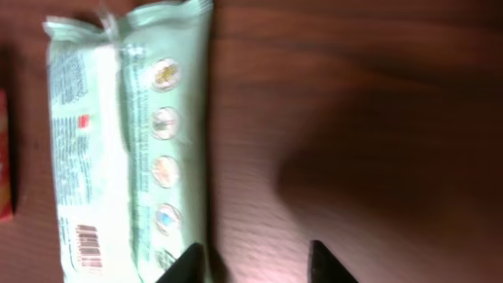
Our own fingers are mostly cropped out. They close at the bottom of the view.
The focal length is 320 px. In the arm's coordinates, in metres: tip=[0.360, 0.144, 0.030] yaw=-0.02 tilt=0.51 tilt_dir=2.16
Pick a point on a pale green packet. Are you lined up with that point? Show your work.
Pale green packet: at (164, 28)
Going straight down, the gripper lands at: (280, 236)
Error right in the image ≈ -0.045 m
Error up in the image ≈ 0.084 m
Image right, in the arm's axes = (cos(yaw), sin(yaw)) = (cos(-0.02), sin(-0.02)) = (1.000, -0.020)
Image up, in the arm's axes = (-sin(yaw), cos(yaw)) = (0.020, 1.000)
Move = error right × image right + error up × image up = -0.045 × (1.000, -0.020) + 0.084 × (0.020, 1.000) = (-0.043, 0.085) m
Goal = tip + move = (0.360, 0.144) + (-0.043, 0.085) = (0.317, 0.229) m
Length of the move = √((-0.043)² + 0.085²) = 0.095 m
Lined up (within 0.02 m)? 0.095 ≥ 0.02, so no
